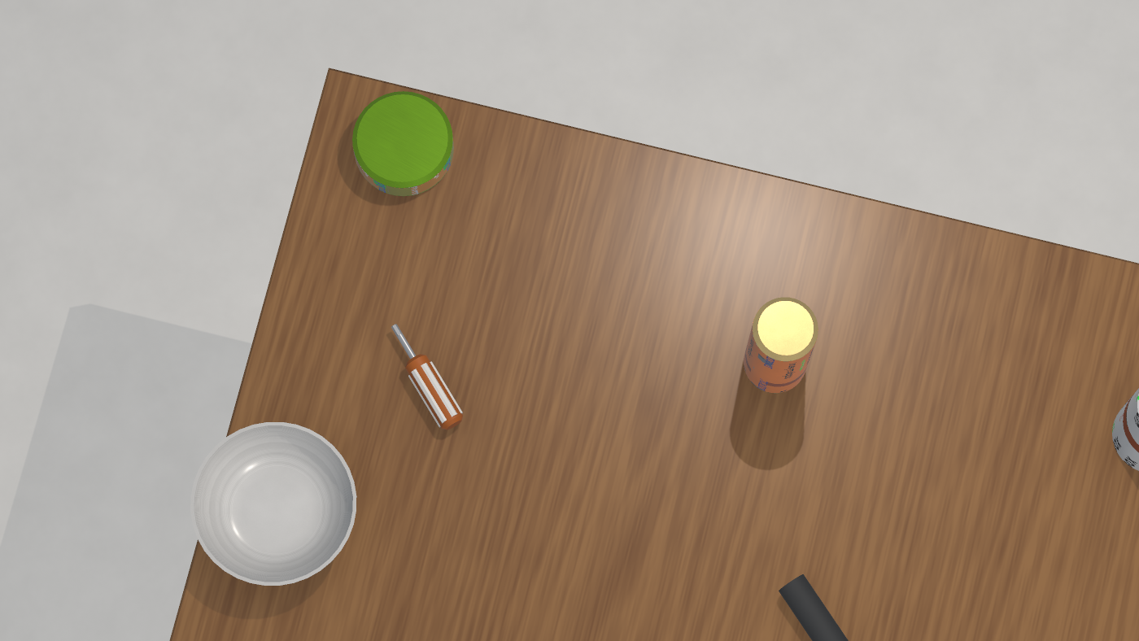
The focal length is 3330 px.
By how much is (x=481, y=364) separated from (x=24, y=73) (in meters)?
0.933

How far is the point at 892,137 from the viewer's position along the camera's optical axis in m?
3.518

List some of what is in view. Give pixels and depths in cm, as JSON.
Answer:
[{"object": "screwdriver", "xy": [430, 386], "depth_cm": 277.5}]

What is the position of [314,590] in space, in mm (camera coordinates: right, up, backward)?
(-211, -224, -2758)

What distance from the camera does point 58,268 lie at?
3.481 meters

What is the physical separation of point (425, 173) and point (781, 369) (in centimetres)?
35.1

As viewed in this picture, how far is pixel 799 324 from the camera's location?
8.772 ft

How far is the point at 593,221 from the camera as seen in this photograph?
2830 mm

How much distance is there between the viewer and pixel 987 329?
2.811 metres

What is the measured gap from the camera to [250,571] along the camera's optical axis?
2740 millimetres

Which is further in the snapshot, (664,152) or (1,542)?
(1,542)

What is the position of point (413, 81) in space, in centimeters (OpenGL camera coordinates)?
(-16.5, 25.3, -352.9)

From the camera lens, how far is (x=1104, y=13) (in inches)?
139.80

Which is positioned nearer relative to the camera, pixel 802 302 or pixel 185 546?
pixel 802 302

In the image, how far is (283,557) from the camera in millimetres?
2757

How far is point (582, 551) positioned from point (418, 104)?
1.320 ft

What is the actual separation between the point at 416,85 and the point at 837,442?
906 mm

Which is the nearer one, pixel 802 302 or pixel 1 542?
pixel 802 302
